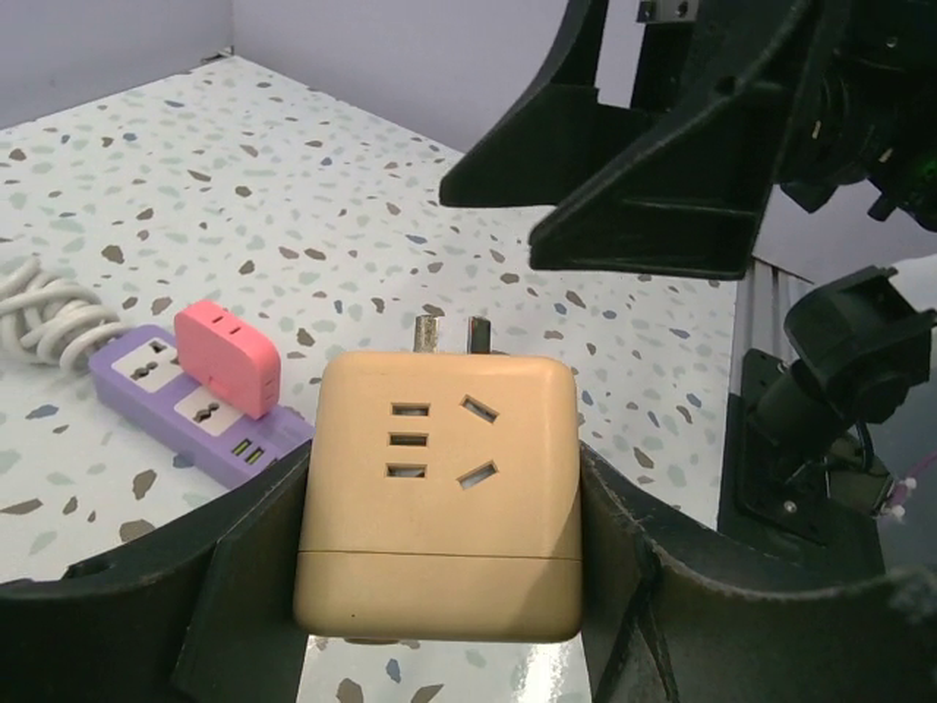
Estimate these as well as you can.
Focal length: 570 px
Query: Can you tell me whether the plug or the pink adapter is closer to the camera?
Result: the plug
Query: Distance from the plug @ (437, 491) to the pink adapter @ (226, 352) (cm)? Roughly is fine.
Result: 24 cm
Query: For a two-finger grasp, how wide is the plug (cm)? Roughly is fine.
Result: 5 cm
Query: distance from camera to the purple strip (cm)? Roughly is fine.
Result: 33 cm
